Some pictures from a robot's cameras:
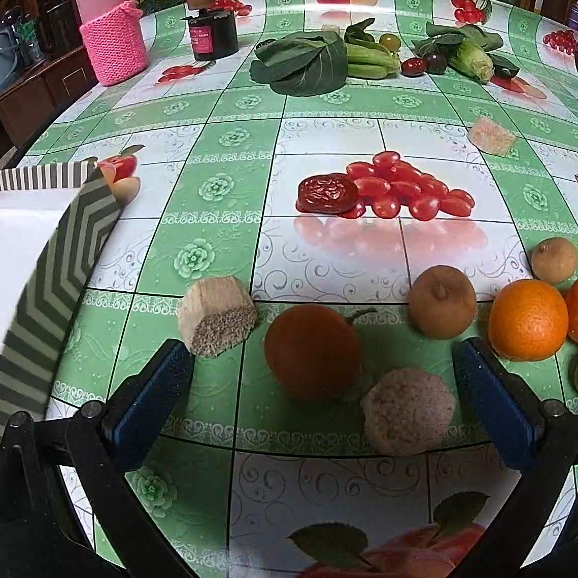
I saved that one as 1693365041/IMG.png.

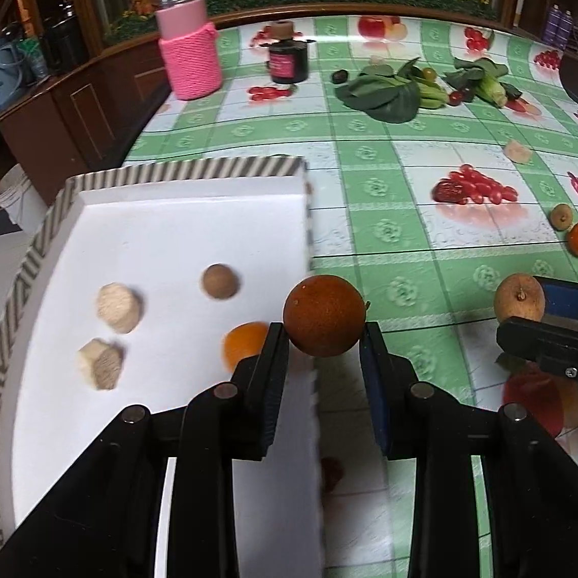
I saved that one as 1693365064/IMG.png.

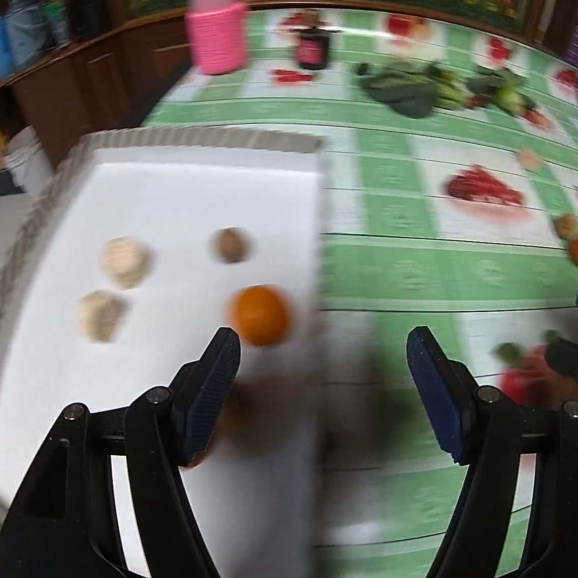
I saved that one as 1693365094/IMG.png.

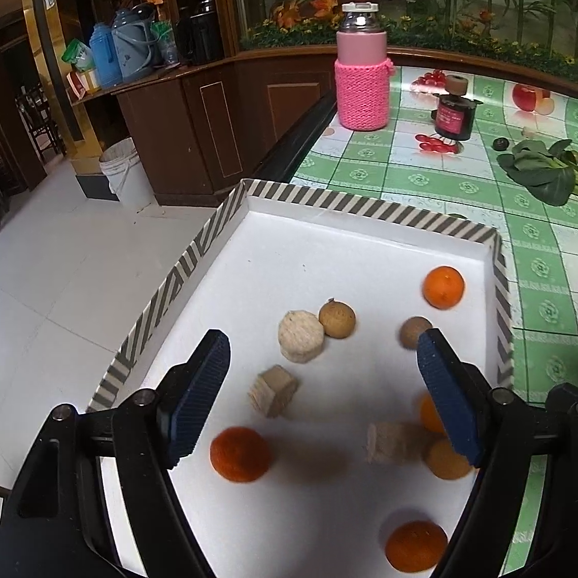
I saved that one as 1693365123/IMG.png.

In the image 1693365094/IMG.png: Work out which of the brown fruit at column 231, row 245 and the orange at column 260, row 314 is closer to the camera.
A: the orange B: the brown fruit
A
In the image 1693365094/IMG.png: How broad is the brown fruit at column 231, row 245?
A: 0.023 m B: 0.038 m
A
